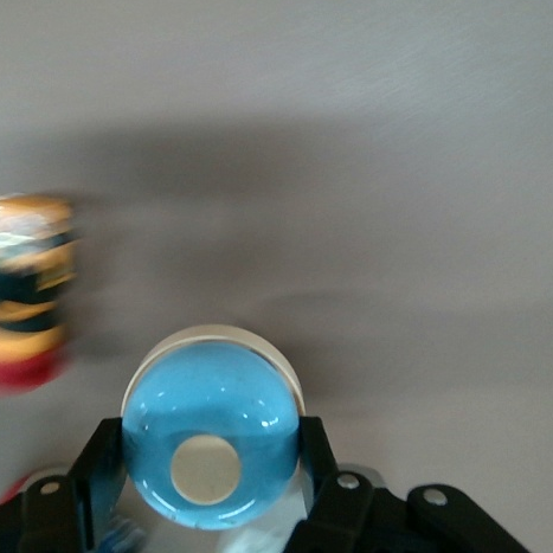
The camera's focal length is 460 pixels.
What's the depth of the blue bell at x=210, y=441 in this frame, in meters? 0.127 meters.
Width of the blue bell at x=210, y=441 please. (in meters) 0.053 meters.
